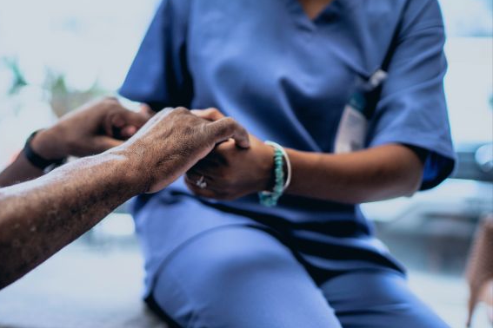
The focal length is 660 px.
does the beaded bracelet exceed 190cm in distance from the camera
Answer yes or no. No.
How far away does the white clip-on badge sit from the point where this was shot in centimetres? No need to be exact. As far as I can tell, the white clip-on badge is 91cm from the camera.
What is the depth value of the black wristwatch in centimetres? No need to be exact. Looking through the camera, the black wristwatch is about 85cm away.
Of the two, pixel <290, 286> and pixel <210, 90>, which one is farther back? Out of pixel <290, 286> and pixel <210, 90>, the one further from the camera is pixel <210, 90>.
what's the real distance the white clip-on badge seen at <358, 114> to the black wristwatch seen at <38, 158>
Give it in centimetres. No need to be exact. The black wristwatch seen at <38, 158> lies at a distance from the white clip-on badge seen at <358, 114> of about 43cm.
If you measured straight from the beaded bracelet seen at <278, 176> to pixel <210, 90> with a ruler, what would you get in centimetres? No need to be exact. The actual distance between the beaded bracelet seen at <278, 176> and pixel <210, 90> is close to 17cm.
